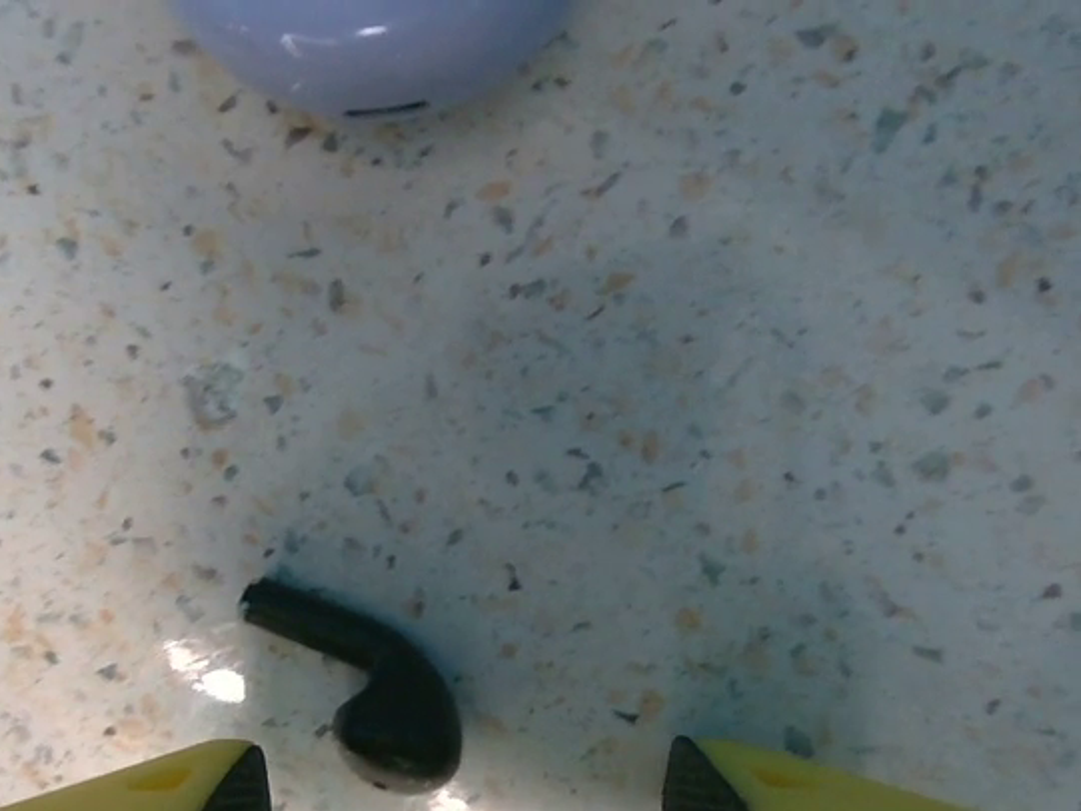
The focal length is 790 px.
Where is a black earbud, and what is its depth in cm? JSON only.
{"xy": [396, 730], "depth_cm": 9.0}
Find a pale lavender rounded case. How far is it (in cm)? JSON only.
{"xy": [334, 58], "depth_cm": 7.2}
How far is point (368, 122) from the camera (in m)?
0.088
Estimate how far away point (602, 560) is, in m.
0.092
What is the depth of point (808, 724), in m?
0.091
